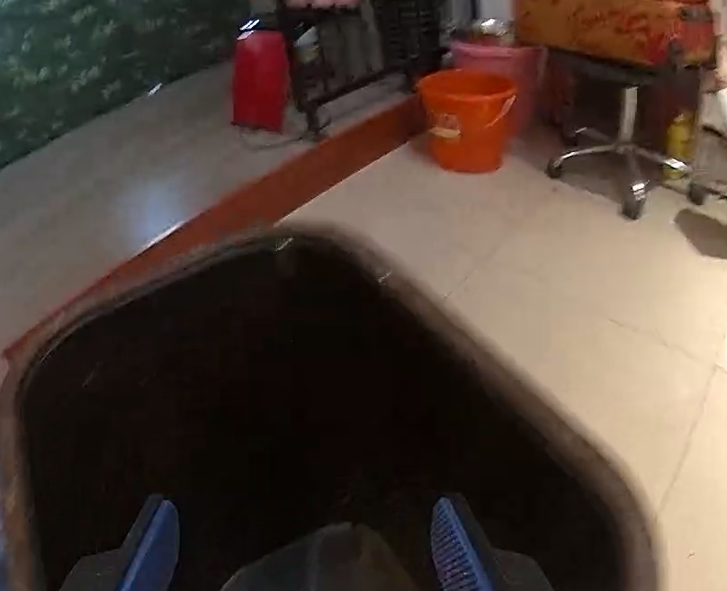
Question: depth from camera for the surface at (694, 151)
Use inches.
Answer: Roughly 57.4 inches

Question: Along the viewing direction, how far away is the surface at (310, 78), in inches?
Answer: Roughly 61.6 inches

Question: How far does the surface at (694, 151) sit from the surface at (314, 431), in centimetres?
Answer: Roughly 161.5 centimetres

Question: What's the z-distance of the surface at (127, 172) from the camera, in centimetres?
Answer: Roughly 162.9 centimetres

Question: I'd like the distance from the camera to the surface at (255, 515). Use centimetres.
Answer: Roughly 41.9 centimetres

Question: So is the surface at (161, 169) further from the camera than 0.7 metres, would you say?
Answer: Yes

